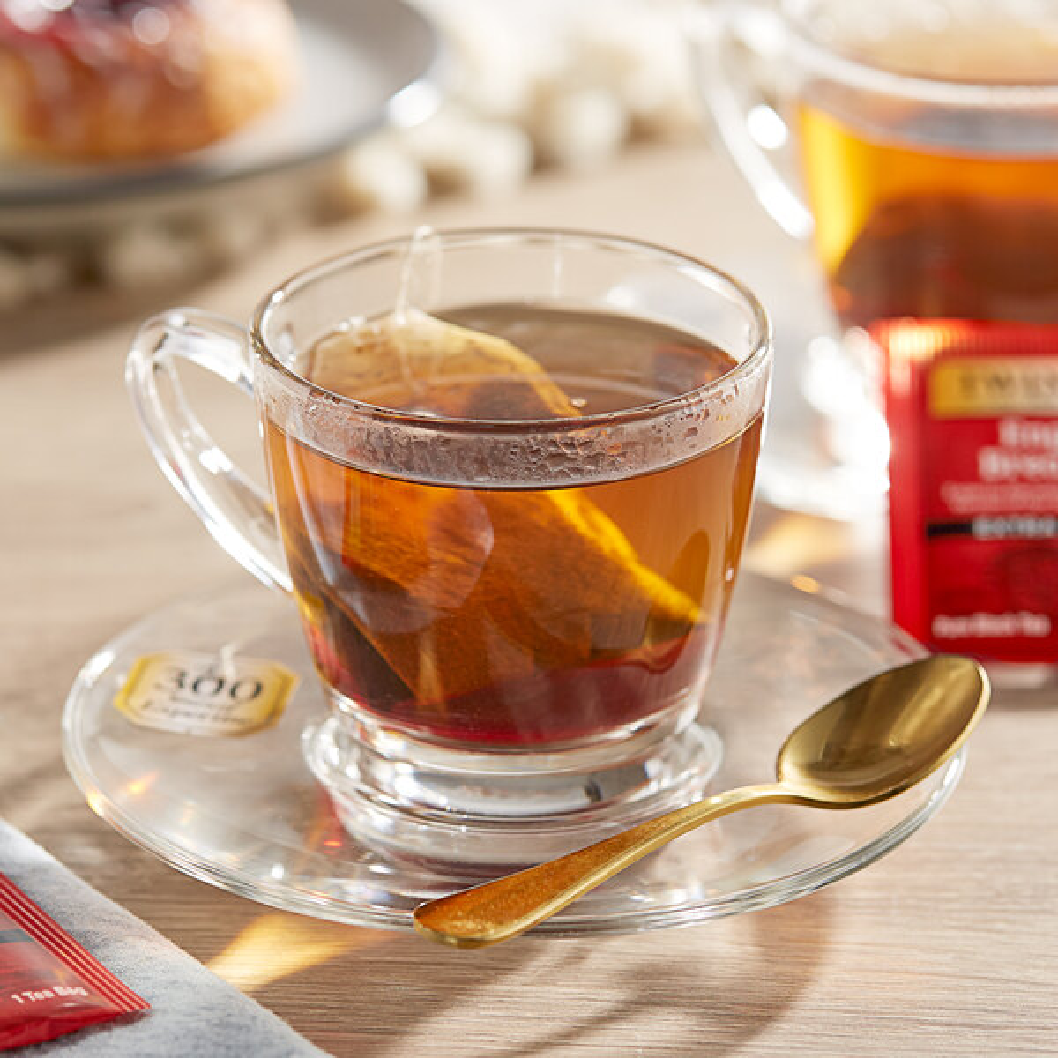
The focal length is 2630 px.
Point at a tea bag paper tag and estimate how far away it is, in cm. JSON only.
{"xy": [205, 693], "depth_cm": 44.0}
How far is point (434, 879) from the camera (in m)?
0.388
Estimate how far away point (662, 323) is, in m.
0.440
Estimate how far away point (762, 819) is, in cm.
40.4
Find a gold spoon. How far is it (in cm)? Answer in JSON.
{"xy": [806, 771], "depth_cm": 41.1}
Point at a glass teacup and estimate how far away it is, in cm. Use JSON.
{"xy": [489, 522], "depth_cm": 39.3}
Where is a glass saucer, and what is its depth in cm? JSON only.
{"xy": [353, 884], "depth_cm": 38.8}
